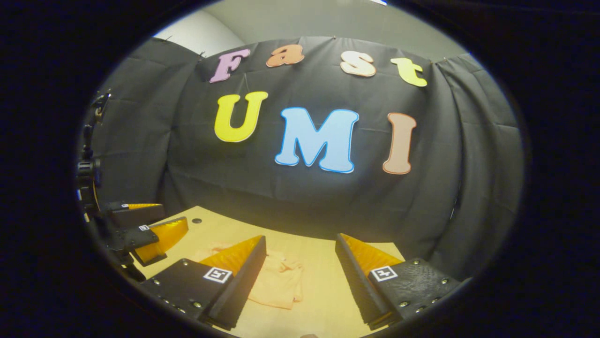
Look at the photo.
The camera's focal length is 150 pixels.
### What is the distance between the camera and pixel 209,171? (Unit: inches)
It's roughly 28.5 inches from the lens.

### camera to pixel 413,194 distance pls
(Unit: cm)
Estimated at 54.0 centimetres.

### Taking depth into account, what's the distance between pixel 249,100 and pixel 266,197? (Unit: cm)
57.0 centimetres

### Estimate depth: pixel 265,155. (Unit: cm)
About 66.6 centimetres from the camera.

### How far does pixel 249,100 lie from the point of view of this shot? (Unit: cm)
Close to 66.0 centimetres.

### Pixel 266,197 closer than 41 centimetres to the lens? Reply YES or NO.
NO

